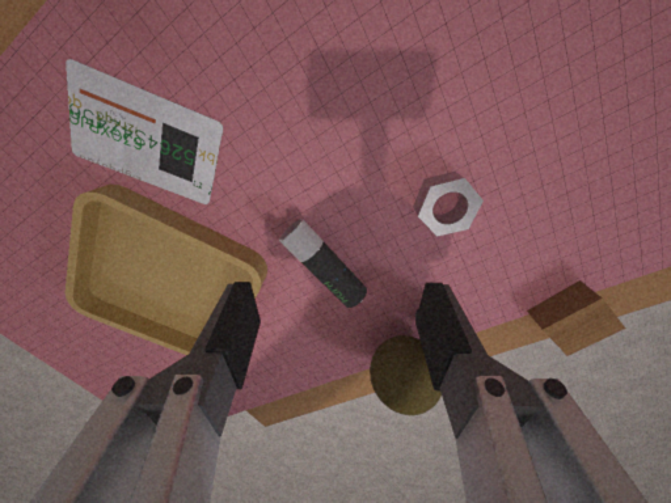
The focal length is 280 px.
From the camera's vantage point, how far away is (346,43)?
0.460ft

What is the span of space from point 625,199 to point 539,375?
1.39 meters

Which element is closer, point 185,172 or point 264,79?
point 264,79

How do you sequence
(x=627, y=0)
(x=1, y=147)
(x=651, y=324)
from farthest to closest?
(x=651, y=324) > (x=1, y=147) > (x=627, y=0)

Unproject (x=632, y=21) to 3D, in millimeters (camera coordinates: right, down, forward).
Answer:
(141, -109, 131)

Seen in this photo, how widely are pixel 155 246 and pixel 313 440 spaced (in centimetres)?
172.8

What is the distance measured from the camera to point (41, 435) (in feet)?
5.49

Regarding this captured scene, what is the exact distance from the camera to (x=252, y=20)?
0.451 feet

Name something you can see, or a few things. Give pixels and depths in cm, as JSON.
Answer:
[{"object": "card", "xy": [142, 134], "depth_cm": 16.5}, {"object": "tray", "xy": [151, 267], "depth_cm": 21.0}, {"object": "ball", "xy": [402, 376], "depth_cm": 19.1}, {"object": "block", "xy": [575, 318], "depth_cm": 19.2}, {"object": "battery", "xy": [324, 263], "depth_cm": 18.1}, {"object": "nut", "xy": [458, 212], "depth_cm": 17.2}]

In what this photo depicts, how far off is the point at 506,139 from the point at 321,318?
0.18 meters

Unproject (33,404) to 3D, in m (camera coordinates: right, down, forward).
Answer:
(-1.651, 0.834, 1.511)

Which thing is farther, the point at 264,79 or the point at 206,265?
the point at 206,265

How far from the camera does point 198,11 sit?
0.14 meters

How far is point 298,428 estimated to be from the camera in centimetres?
150.7

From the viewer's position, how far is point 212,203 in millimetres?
186

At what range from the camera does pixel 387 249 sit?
196 millimetres

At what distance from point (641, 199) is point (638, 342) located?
142.5cm

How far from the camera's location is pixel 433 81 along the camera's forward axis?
14.6 cm
